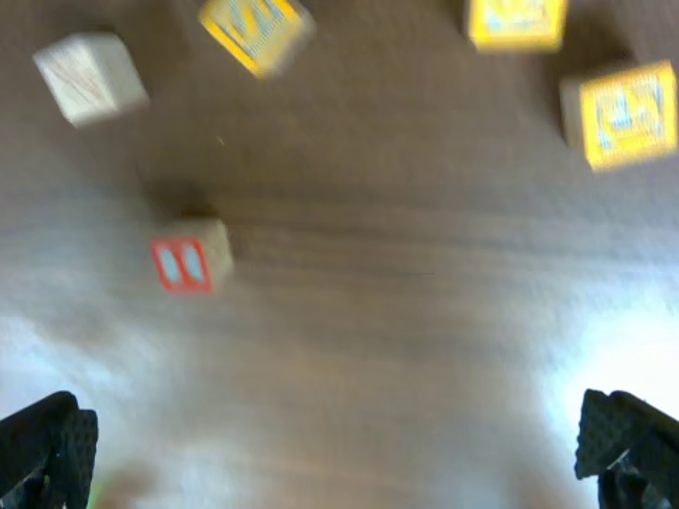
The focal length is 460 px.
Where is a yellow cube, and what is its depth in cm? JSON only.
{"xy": [512, 23], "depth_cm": 16.6}
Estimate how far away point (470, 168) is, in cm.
22.2
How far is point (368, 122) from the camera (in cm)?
22.2
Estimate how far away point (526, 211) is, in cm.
22.5
